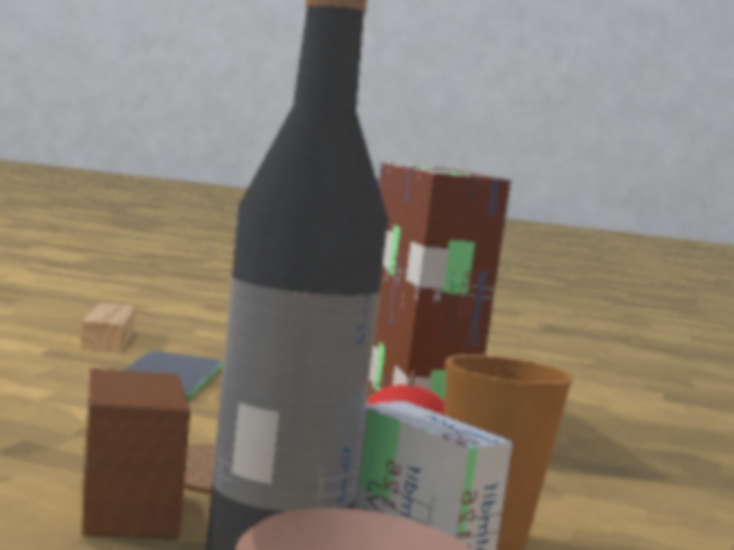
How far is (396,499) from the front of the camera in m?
0.572

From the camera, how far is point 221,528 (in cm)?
56.1

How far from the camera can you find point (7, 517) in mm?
591

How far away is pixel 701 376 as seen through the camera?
50.51 inches

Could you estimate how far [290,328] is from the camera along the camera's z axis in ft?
1.757

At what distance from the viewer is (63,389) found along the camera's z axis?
0.882 metres
